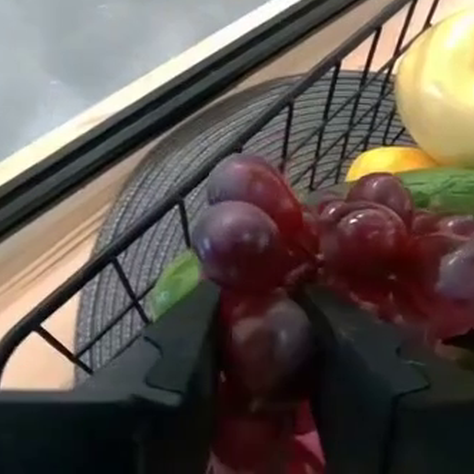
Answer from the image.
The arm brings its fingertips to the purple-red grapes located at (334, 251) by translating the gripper 14mm to the right, 14mm up and 2mm back.
